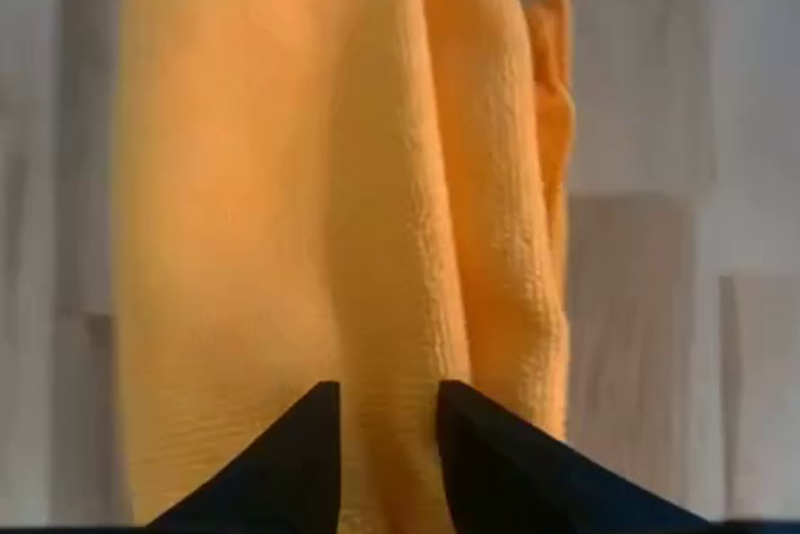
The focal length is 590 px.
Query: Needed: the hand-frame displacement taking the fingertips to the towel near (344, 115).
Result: 0.9 cm left, 5.0 cm up and 4.6 cm forward
